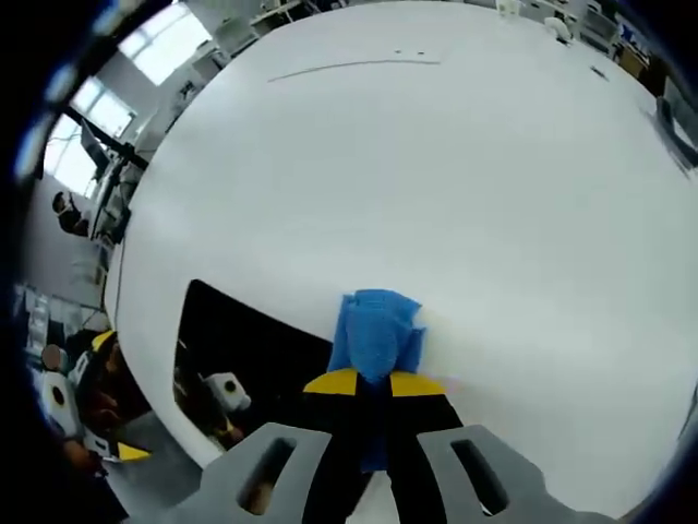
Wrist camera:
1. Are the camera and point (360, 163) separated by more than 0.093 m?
Yes
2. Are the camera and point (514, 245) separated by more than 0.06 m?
Yes
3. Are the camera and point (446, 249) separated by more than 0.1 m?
Yes
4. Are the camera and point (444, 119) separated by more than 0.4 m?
No
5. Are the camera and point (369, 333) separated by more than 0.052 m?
Yes
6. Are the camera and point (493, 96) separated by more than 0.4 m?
No
